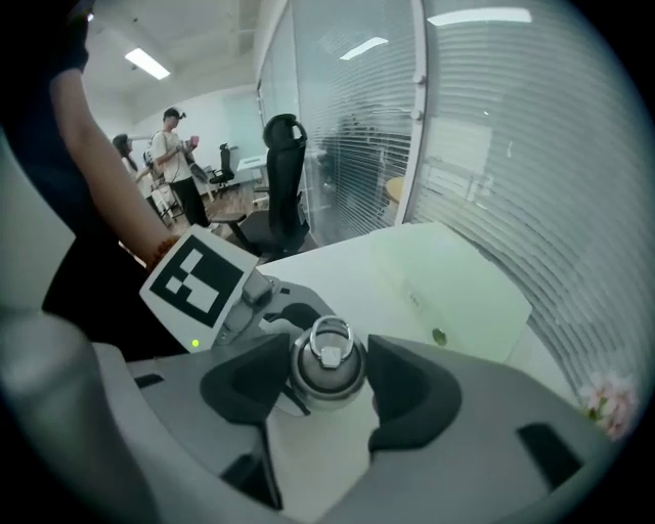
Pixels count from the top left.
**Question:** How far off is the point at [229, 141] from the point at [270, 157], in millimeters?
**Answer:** Roughly 3451 millimeters.

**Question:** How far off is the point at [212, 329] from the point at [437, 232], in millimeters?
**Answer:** Roughly 447 millimeters.

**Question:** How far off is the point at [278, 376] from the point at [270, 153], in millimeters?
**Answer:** Roughly 786 millimeters.

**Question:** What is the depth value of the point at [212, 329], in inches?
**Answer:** Roughly 3.5 inches.

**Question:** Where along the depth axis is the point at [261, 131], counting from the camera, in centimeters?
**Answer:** Roughly 260.3 centimeters.

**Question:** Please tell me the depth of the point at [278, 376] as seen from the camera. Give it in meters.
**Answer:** Roughly 0.077 meters.

